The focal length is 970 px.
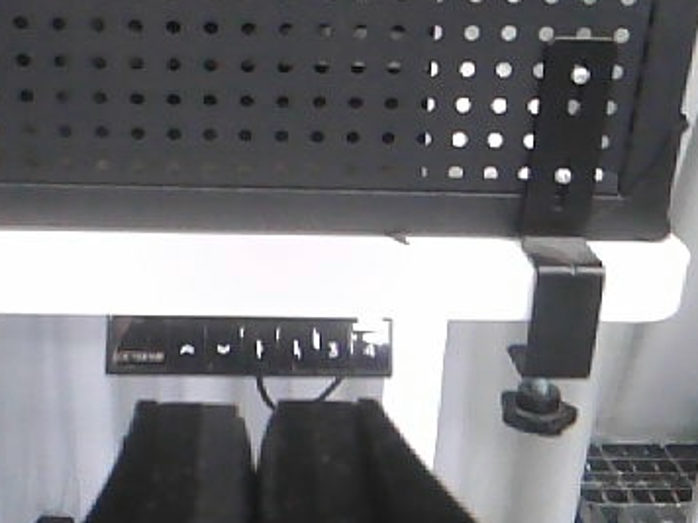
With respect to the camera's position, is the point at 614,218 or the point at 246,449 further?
the point at 614,218

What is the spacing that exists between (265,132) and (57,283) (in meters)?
0.116

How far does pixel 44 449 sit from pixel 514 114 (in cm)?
111.2

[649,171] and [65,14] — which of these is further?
[649,171]

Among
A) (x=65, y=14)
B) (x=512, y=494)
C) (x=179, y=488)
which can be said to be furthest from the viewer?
(x=512, y=494)

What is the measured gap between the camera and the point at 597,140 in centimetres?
44.2

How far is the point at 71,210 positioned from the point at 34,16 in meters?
0.090

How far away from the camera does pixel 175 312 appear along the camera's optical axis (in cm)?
43.2

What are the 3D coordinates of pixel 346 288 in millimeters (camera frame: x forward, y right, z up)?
(444, -2, -13)

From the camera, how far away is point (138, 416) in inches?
4.40

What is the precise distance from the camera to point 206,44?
1.346 feet

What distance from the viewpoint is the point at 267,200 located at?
44.5 cm

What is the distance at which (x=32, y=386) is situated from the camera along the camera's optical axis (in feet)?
4.317

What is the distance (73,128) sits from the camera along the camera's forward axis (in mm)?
420

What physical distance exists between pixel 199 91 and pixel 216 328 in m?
0.107

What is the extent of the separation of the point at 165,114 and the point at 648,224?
0.227 metres

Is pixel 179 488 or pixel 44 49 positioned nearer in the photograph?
pixel 179 488

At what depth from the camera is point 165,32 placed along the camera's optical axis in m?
0.406

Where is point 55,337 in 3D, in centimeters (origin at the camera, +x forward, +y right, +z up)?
(127.1, -39.0, -10.3)

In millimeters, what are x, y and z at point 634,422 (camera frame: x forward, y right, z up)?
(1563, 433, -246)

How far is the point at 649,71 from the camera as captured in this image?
433mm

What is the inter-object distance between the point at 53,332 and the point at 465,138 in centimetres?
94.1

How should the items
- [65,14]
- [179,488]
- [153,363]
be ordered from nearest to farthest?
[179,488]
[65,14]
[153,363]
